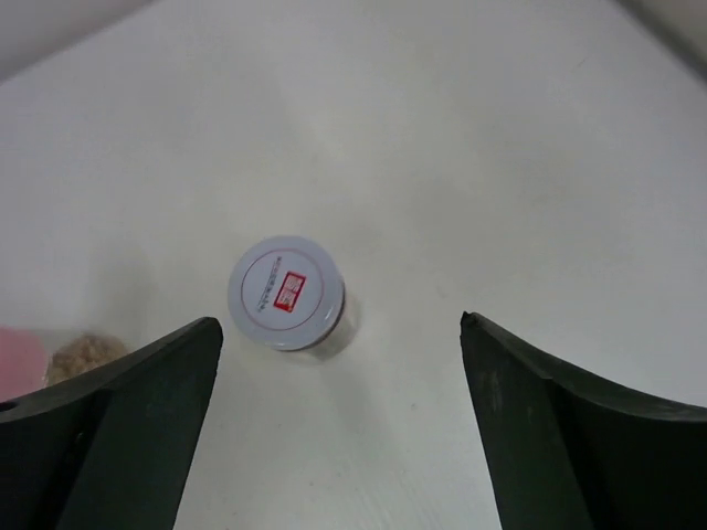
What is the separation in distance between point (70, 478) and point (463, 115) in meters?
0.35

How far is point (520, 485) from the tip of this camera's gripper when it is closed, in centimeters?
7.3

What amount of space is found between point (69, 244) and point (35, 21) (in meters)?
0.22

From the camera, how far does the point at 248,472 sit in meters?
0.29

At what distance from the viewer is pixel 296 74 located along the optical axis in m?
0.39

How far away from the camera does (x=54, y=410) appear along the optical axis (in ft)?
0.23

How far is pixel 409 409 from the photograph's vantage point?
0.29 meters

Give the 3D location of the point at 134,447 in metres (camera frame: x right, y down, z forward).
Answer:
(-0.047, 0.038, 0.092)

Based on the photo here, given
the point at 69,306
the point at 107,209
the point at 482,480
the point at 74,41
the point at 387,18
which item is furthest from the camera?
the point at 74,41

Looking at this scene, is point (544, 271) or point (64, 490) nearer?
point (64, 490)

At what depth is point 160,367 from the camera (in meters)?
0.10

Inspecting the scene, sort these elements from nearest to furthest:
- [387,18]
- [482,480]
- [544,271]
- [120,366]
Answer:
[120,366] < [482,480] < [544,271] < [387,18]

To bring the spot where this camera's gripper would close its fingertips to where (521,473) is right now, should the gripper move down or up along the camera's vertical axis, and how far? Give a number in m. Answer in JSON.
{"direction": "down", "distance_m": 0.027}

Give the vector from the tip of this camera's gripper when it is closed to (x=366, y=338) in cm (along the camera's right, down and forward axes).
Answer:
(1.3, 3.1, 16.2)

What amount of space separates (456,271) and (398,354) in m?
0.07

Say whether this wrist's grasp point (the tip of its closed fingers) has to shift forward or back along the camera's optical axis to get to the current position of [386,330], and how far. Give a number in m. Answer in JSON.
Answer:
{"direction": "forward", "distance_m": 0.162}

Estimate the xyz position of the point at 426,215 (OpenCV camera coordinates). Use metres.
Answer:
(0.054, -0.040, 0.334)

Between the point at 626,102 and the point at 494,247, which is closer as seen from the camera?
the point at 494,247

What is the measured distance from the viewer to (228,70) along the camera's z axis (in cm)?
39.3

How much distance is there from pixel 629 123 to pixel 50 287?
18.86 inches

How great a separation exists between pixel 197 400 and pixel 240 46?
14.60 inches

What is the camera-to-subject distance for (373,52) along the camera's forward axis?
1.261 ft

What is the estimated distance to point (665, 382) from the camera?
284 mm

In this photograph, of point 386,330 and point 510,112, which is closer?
point 386,330

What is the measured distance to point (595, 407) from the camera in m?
0.07

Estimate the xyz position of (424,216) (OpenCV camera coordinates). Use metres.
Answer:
(0.053, -0.039, 0.334)

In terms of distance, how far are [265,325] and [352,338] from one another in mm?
101
